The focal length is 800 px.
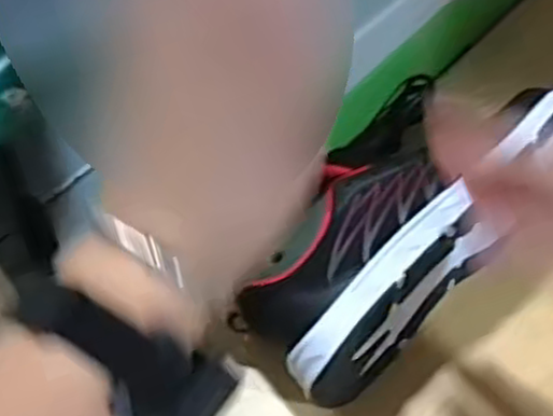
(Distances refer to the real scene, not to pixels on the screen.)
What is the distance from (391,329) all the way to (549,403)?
0.114 metres

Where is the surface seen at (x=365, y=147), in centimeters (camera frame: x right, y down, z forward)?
(6.5, -4.5, 59.2)

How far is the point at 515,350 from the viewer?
52.2 centimetres

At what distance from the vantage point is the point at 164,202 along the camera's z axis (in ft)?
0.922

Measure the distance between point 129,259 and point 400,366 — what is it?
0.956ft

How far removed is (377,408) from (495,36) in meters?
0.374

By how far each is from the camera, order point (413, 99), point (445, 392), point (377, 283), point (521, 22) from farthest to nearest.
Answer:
point (521, 22) > point (413, 99) > point (445, 392) > point (377, 283)

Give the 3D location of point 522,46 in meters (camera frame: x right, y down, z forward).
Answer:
(0.214, -0.140, 0.707)

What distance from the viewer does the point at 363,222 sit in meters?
0.496

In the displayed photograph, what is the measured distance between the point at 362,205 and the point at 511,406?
0.160m

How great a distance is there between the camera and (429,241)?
472mm

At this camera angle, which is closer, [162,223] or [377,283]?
[162,223]

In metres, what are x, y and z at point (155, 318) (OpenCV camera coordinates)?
(-0.042, 0.039, 0.278)

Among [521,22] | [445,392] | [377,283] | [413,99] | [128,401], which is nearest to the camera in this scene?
[128,401]

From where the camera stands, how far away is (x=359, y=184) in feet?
1.732

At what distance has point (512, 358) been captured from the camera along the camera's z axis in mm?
522

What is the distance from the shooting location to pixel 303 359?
0.470 metres

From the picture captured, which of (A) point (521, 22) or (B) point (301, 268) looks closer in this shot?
(B) point (301, 268)

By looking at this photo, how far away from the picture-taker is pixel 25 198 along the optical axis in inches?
17.08

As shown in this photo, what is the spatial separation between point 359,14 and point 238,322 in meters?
0.239

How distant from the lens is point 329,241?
19.51 inches

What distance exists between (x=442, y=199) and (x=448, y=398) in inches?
5.32

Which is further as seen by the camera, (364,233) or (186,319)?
(364,233)
